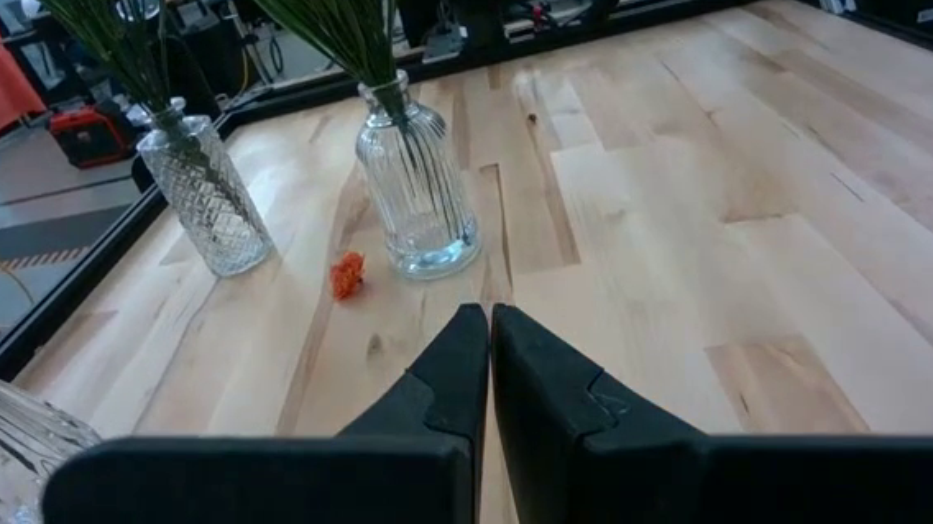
Before I do anything, I need to know how wide the diamond-patterned vase at pixel (181, 148) is. (in cm) Roughly is fine. Number only.
=> 5
Actual length of the diamond-patterned vase at pixel (181, 148), please. (in cm) Roughly is fine. Number only.
=> 13
Depth to the diamond-patterned vase at pixel (181, 148), please. (in cm) Roughly is fine. Number only.
=> 37
